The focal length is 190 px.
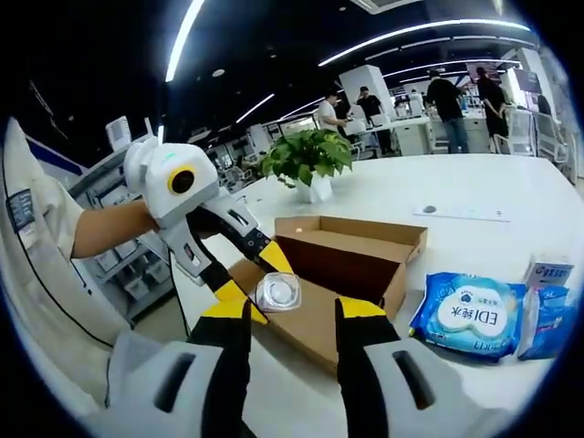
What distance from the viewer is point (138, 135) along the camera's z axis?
272.5cm

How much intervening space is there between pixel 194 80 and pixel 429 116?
149.90 inches

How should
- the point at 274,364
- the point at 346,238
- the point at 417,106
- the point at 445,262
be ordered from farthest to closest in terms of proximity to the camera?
the point at 417,106
the point at 346,238
the point at 445,262
the point at 274,364

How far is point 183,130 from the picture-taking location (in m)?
4.23

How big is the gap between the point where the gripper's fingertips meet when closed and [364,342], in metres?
0.07

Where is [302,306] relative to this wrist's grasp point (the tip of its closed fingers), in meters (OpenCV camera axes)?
(0.007, 0.112, 0.200)

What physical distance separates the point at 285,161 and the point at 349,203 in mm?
279

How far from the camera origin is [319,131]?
2.222ft

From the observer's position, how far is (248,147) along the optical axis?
5.58 metres

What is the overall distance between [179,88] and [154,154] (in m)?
3.57

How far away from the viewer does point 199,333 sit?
0.203 feet

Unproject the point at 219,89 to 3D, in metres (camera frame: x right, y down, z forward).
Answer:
(-1.502, -2.593, 3.137)

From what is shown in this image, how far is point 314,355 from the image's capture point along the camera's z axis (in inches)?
6.94

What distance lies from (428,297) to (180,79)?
3.57m

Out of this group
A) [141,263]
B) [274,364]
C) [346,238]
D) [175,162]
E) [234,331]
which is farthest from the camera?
[141,263]

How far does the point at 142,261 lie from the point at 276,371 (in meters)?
2.79

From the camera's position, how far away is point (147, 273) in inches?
72.12

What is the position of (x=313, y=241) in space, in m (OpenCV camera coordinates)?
(0.040, 0.049, 0.366)

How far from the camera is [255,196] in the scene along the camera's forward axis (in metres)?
1.31

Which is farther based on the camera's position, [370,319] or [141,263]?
[141,263]

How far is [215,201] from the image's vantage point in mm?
186

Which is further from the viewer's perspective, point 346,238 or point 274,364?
point 346,238

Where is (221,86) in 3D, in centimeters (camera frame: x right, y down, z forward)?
(-142.5, -259.7, 302.6)

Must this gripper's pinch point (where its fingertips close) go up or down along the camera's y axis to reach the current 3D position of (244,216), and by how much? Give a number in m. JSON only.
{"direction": "up", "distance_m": 0.054}

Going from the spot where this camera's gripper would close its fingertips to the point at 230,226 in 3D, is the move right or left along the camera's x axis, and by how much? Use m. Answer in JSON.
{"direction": "left", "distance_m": 0.071}

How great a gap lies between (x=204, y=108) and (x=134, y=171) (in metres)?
4.74

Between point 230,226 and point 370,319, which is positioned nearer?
point 370,319
